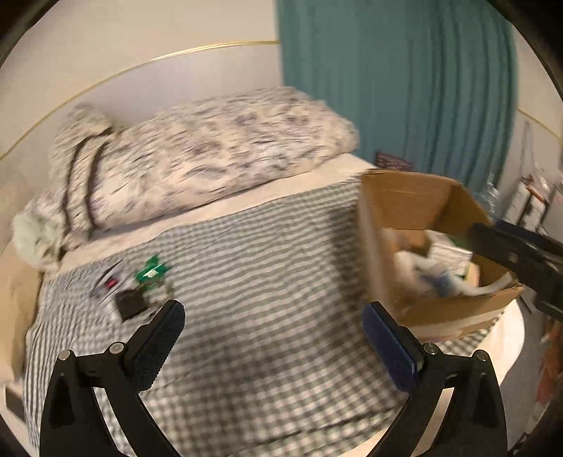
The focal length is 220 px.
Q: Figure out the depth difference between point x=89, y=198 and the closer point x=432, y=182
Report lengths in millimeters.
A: 76 mm
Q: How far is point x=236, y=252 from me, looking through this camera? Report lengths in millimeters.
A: 443 mm
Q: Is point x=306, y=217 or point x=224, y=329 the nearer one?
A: Point x=224, y=329
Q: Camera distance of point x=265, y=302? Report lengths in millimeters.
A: 349 mm
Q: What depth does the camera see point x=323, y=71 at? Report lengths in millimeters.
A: 1079 mm
